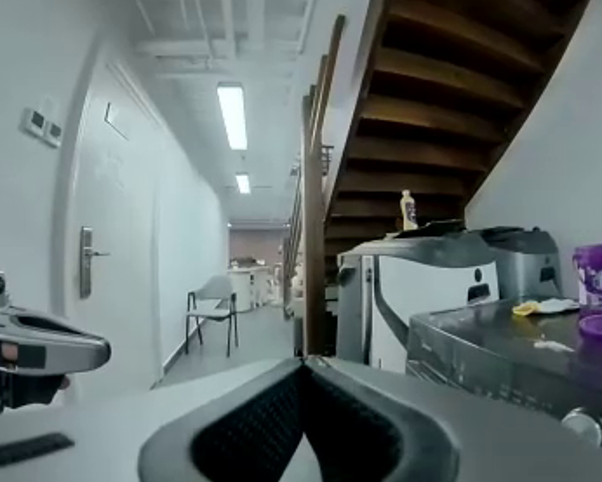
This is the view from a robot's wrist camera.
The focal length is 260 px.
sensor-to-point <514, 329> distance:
0.45 meters
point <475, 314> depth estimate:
0.61 meters
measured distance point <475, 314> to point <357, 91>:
1.17 meters
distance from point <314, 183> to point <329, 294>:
0.97 meters
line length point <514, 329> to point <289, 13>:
1.99 meters
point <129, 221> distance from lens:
1.53 meters
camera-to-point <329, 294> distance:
2.30 meters
